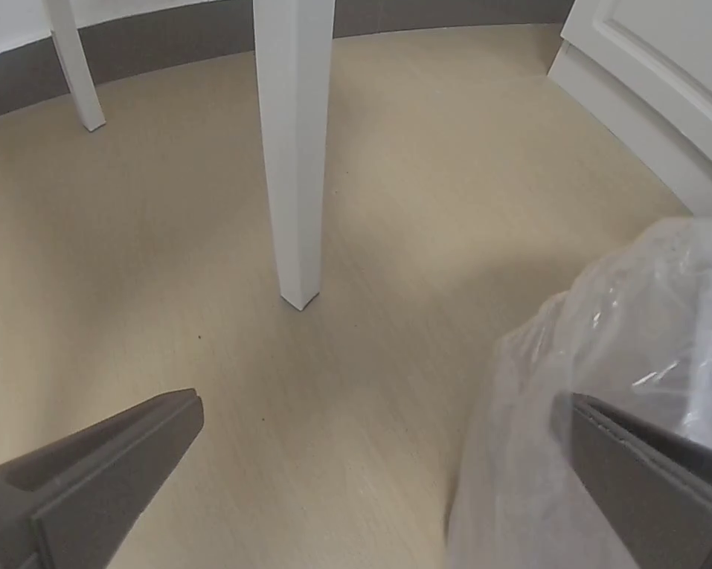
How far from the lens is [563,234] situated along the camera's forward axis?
16.34 inches

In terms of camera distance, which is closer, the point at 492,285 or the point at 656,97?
the point at 492,285

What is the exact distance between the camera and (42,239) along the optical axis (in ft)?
1.108

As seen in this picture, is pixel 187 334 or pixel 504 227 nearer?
pixel 187 334

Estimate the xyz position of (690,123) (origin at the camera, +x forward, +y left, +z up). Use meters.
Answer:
(0.397, -0.476, 0.206)

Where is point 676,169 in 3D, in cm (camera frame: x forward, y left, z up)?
(45.9, -49.5, 15.6)

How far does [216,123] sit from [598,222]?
50.7 centimetres

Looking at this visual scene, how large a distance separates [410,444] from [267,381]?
4.81 inches

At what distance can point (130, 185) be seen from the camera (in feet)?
1.257

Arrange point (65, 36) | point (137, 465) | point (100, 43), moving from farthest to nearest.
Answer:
point (100, 43), point (65, 36), point (137, 465)

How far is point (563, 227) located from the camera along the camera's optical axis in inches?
16.58

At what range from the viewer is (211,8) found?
0.442 m

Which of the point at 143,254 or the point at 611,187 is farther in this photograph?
the point at 611,187

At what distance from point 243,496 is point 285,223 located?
7.88 inches

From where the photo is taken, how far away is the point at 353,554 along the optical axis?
0.835 ft

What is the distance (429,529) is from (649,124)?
618 mm

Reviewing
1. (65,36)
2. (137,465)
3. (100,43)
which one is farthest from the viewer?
(100,43)

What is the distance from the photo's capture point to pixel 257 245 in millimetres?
366

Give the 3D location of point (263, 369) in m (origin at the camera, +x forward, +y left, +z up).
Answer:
(0.313, 0.075, -0.070)

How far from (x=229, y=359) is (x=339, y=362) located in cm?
9.1

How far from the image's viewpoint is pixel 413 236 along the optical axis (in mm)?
392

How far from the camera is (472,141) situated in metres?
0.478

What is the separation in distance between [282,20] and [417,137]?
37.3 centimetres
